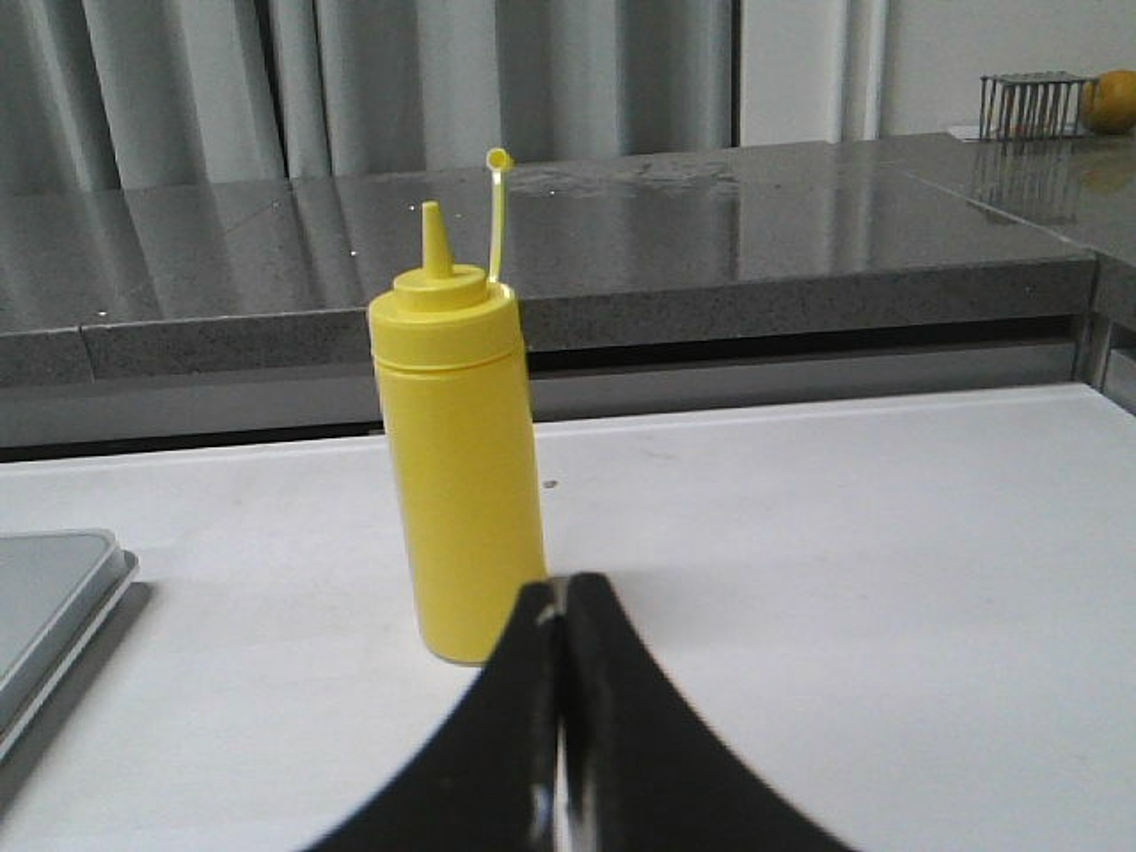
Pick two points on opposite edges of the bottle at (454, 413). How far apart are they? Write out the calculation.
Physical size ~ 20.0 cm
Edge pixels: (436, 203), (476, 662)
Apparent size = sqrt((476 - 436)**2 + (662 - 203)**2) = 461 px
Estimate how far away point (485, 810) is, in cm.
6.5
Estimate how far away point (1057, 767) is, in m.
0.32
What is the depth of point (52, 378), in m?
0.61
